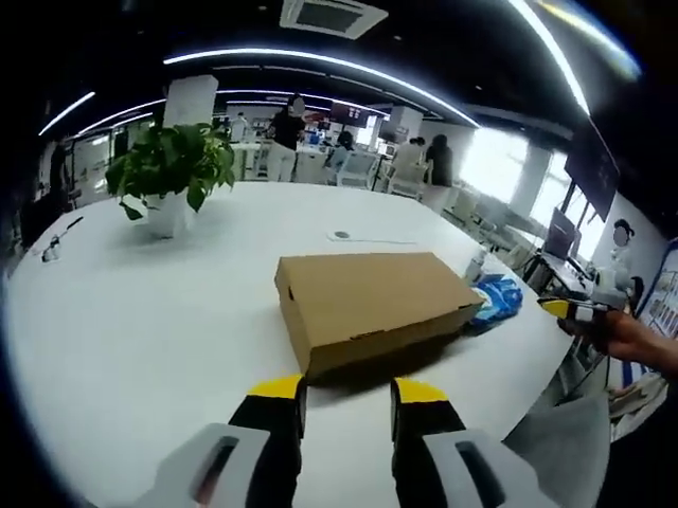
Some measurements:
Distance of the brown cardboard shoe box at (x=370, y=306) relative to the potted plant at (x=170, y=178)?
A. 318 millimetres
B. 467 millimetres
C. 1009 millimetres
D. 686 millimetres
B

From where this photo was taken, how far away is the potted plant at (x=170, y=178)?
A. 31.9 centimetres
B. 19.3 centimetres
A

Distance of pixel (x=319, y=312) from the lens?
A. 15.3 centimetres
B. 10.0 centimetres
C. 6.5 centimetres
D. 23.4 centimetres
D

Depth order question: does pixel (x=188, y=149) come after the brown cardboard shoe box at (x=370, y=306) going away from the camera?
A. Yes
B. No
A

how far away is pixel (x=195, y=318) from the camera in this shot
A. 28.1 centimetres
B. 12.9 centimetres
A

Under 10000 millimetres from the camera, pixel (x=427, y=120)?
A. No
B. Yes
B

